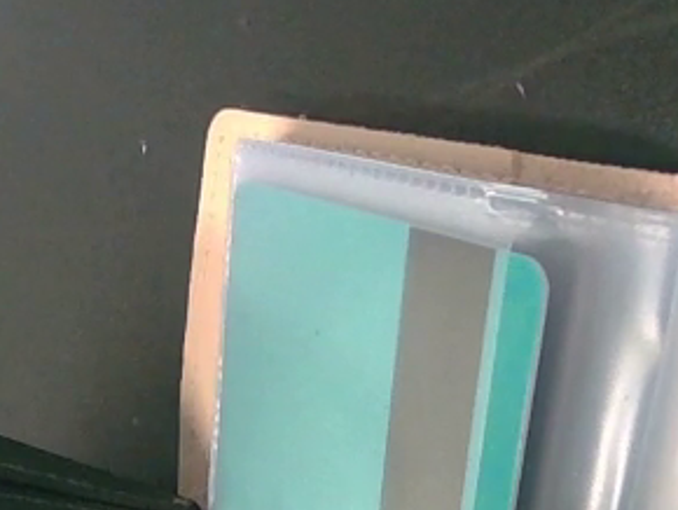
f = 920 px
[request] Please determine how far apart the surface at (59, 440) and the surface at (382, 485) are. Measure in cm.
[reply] 11.7 centimeters
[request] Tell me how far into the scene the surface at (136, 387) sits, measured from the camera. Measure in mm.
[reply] 172 millimeters
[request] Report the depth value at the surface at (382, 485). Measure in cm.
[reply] 10.0 centimeters
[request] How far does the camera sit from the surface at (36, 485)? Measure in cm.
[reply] 13.5 centimeters
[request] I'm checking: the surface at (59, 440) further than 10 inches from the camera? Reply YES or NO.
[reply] NO
